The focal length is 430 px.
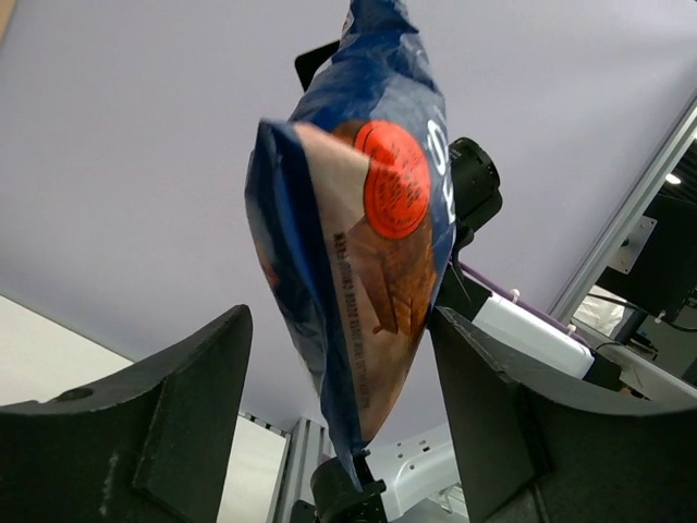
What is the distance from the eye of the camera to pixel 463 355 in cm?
11.5

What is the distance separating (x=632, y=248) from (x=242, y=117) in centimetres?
78.1

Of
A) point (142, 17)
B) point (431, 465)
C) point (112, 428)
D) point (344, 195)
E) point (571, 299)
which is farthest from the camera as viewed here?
point (571, 299)

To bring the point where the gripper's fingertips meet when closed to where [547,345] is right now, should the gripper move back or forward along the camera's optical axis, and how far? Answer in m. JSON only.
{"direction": "forward", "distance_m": 0.283}

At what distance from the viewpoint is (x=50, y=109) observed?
2.222 feet

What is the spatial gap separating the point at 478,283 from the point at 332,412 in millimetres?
272

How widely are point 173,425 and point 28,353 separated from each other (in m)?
0.64

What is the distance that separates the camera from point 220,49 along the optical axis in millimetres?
664

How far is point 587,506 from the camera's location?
0.200 feet

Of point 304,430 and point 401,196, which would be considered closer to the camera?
point 401,196

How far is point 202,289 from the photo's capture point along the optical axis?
73.9 centimetres

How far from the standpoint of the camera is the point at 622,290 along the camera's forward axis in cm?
84.7

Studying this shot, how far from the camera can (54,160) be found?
2.273 ft

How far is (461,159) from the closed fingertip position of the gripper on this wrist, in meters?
0.24

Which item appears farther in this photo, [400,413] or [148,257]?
[400,413]

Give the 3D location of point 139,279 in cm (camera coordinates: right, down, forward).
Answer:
(-36.5, 2.4, 73.4)

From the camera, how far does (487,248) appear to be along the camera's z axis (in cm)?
72.6

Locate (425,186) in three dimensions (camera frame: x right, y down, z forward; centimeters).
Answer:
(1.9, -1.9, 10.5)

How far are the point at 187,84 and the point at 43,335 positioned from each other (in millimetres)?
442

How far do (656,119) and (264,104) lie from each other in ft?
2.11

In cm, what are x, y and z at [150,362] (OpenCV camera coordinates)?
(-4.5, 2.2, 9.5)

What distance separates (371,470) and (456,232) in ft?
0.89

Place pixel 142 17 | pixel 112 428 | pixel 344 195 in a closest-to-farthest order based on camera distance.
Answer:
pixel 112 428 → pixel 344 195 → pixel 142 17

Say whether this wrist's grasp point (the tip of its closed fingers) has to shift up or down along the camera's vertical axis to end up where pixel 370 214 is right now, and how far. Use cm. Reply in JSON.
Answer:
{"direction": "up", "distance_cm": 3.1}

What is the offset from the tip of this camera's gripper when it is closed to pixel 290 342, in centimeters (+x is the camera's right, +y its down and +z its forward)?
(-10.6, 12.0, 61.6)

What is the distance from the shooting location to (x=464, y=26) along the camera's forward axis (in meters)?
0.65

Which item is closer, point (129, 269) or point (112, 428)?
point (112, 428)
